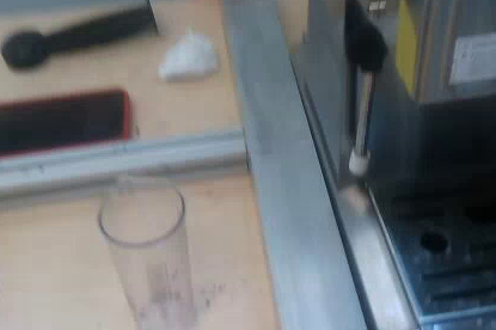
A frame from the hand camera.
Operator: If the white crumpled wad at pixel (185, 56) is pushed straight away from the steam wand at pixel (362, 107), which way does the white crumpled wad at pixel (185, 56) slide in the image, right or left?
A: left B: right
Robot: A: left
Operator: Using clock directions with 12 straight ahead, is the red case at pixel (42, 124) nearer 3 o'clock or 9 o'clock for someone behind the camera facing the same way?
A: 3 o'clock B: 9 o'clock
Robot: B: 9 o'clock
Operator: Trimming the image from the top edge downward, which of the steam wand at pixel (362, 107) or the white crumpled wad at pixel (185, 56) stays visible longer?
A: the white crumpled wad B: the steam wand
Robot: B: the steam wand
